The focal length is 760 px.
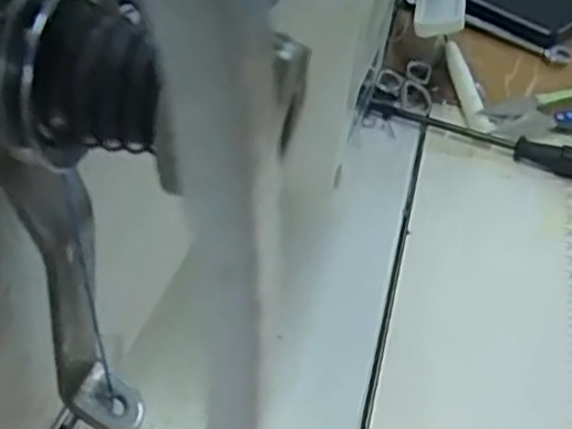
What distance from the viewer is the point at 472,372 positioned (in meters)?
0.310

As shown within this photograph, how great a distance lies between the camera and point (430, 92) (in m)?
0.453

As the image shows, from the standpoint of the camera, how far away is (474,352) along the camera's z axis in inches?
12.47

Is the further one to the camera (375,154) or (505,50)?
(505,50)

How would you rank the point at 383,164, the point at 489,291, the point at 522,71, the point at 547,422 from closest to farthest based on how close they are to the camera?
the point at 547,422 < the point at 489,291 < the point at 383,164 < the point at 522,71

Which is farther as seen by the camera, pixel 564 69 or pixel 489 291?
pixel 564 69

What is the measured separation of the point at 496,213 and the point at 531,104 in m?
0.090

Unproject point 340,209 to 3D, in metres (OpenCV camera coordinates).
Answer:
(0.026, -0.002, 0.371)

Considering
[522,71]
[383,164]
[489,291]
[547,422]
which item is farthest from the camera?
[522,71]

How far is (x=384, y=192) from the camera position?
15.38 inches

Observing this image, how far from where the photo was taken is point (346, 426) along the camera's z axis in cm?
28.8

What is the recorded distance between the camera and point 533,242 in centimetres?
37.0

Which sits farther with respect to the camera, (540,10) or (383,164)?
(540,10)

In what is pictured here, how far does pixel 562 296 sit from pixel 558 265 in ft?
0.066

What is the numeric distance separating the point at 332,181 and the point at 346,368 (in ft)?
0.347

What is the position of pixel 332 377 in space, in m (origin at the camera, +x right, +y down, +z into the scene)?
(0.018, 0.065, 0.303)

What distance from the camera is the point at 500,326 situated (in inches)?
12.90

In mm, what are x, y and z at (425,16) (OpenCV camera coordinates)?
(69, -98, 378)

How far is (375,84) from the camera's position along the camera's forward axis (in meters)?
0.441

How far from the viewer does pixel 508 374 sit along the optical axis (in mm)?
310

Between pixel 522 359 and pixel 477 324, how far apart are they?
0.080ft

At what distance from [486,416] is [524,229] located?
0.374 ft

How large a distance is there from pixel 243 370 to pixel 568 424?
12.6 cm
